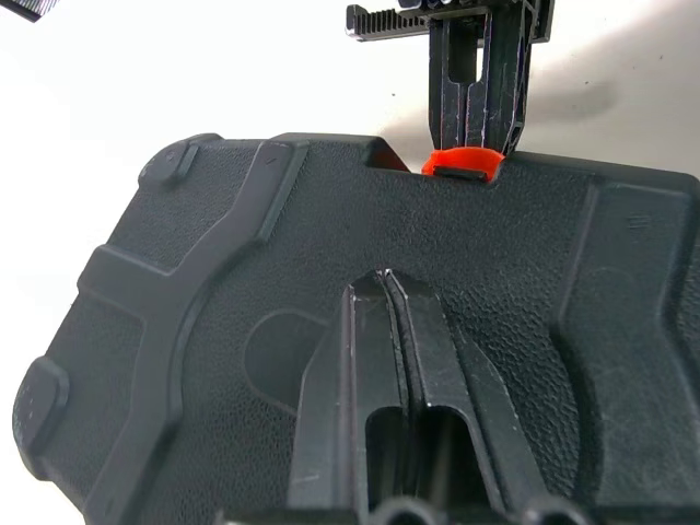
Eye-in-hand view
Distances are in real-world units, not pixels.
- point (193, 187) → point (78, 429) length: 9 centimeters
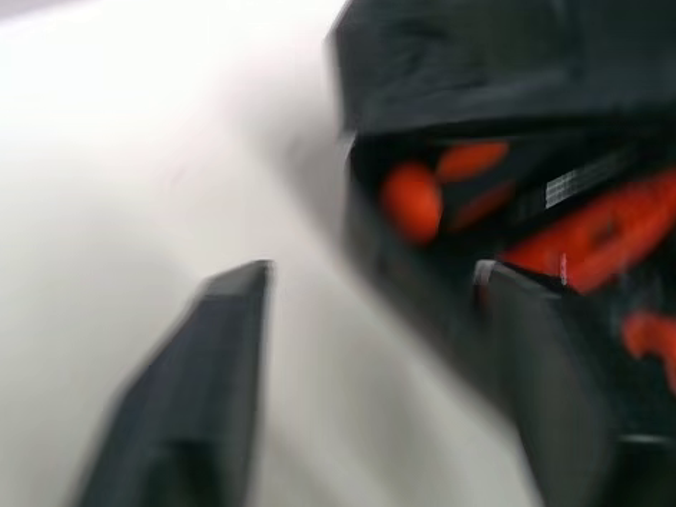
- point (648, 254) → point (532, 166) length: 4 centimeters
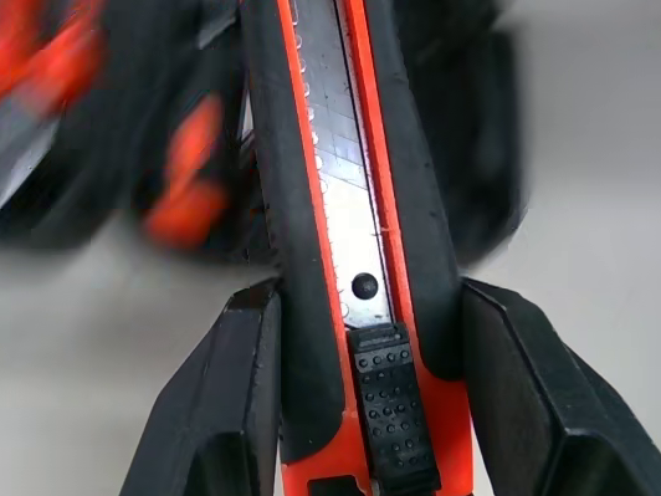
- point (26, 189) → point (333, 148) length: 12 centimeters
